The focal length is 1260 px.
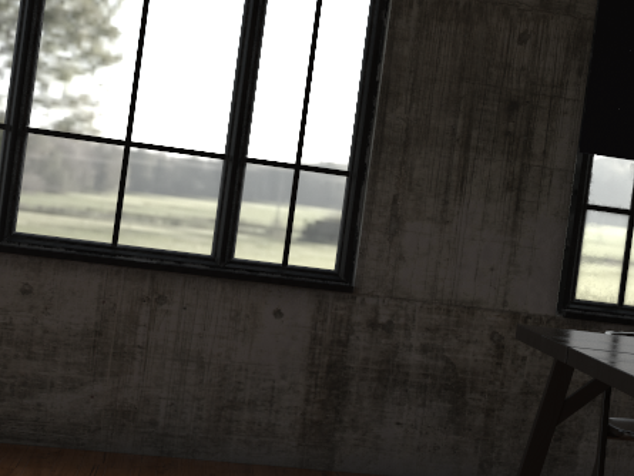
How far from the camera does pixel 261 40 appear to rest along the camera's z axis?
22.3 ft

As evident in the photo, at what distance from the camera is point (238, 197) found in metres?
6.82

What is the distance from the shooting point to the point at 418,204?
682 cm

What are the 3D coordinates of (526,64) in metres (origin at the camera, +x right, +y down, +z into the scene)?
(1.15, -0.95, 6.84)

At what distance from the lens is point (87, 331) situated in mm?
6692

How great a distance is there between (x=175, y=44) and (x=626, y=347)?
2.97 metres

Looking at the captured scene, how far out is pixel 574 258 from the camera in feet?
22.9

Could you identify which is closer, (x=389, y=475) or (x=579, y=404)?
(x=579, y=404)

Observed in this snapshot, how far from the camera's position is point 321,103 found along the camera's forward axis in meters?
6.85

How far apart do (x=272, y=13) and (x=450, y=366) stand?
7.00ft

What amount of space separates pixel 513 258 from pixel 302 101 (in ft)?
4.69

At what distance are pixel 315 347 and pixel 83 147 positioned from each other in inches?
62.7

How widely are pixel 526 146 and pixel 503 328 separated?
101 cm

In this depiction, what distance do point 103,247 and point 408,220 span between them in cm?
160

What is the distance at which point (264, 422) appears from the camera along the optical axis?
680cm

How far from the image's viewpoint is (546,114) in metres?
6.87

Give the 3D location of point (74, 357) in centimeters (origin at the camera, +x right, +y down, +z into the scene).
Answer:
(-123, 61, 669)

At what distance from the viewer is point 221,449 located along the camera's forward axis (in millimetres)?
6782

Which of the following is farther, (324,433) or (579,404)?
(324,433)

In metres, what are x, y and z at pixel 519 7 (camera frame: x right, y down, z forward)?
(1.10, -1.26, 6.82)
